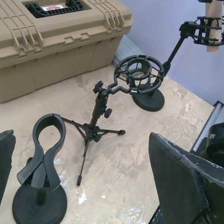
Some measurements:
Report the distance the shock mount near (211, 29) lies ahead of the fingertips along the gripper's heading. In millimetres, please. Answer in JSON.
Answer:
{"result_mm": 341}
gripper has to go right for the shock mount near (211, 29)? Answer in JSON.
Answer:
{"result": true}
